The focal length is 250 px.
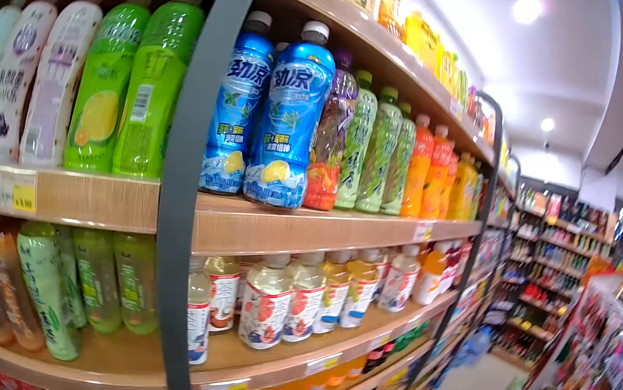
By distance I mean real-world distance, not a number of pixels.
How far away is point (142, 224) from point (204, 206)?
6.5 centimetres

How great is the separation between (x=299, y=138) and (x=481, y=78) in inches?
79.69

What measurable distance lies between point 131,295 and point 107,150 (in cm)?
20.4

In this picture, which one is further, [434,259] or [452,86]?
[434,259]

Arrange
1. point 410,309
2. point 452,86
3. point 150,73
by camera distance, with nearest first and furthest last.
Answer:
point 150,73, point 452,86, point 410,309

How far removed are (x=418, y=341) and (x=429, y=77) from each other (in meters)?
0.860

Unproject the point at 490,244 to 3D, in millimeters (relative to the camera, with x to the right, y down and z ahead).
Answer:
(980, 255, 1060)

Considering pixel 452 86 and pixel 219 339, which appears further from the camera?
pixel 452 86

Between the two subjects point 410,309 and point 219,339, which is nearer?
point 219,339

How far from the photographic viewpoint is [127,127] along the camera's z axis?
16.0cm

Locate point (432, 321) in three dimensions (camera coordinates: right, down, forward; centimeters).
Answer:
(50.3, 50.7, 82.1)

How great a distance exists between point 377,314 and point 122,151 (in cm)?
61.4

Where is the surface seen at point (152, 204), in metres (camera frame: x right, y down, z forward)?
(-0.125, 0.007, 0.165)

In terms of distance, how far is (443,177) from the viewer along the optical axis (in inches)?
19.14

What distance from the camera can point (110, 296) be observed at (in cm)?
23.5

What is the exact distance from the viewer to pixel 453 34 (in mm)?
1105

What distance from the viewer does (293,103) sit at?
225 millimetres

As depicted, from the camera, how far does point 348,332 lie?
451 mm

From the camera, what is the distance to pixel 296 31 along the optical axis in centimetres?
25.0

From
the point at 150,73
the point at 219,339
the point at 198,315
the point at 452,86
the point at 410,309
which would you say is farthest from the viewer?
the point at 410,309

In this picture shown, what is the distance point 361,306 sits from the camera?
0.440 metres

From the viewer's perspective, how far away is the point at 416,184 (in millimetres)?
459

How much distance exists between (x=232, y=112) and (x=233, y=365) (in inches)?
13.14
